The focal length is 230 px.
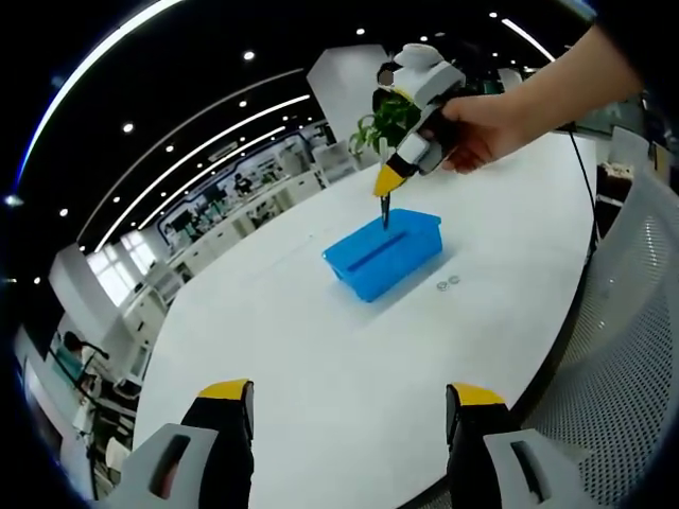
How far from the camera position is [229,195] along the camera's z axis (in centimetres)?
440.2

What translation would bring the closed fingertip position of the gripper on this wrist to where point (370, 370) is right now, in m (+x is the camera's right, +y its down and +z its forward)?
(0.017, 0.044, 0.111)

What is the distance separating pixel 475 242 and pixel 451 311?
148mm

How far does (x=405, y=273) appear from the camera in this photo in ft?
1.052

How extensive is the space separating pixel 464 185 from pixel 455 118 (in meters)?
0.410

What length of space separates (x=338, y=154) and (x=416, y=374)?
113.37 inches

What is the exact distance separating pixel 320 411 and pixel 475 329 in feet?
0.614

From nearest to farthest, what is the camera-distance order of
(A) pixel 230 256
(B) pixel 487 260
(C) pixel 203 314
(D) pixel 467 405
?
1. (D) pixel 467 405
2. (B) pixel 487 260
3. (C) pixel 203 314
4. (A) pixel 230 256

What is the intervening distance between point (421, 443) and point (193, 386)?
396 millimetres

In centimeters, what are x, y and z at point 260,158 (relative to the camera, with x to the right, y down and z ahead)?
(-209.3, -268.0, 433.4)

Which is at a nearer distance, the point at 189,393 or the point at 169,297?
the point at 189,393

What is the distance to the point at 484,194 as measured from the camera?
1.418 feet

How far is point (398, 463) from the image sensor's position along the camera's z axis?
136 mm

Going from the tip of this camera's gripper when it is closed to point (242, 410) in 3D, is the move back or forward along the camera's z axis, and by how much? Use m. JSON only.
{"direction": "back", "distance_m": 0.042}

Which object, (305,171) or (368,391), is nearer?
(368,391)

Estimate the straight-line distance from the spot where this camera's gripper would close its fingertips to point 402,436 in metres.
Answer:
0.100

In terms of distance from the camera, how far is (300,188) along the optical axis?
2.585m

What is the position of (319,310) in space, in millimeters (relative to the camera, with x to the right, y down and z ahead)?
(-49, 54, 344)

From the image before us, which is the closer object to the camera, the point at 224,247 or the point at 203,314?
the point at 203,314

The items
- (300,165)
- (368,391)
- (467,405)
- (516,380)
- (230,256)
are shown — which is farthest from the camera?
(300,165)

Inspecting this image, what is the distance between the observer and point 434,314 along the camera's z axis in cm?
25.1

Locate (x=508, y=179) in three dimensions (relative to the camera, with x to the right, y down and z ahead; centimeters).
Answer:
(41.6, -25.4, 44.8)

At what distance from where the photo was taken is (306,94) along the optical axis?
3.449 metres

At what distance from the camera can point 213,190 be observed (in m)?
4.213

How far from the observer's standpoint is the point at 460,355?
0.195 m

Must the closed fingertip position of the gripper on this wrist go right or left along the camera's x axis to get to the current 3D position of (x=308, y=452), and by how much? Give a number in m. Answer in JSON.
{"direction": "left", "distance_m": 0.047}

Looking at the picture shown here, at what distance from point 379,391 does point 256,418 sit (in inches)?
6.32
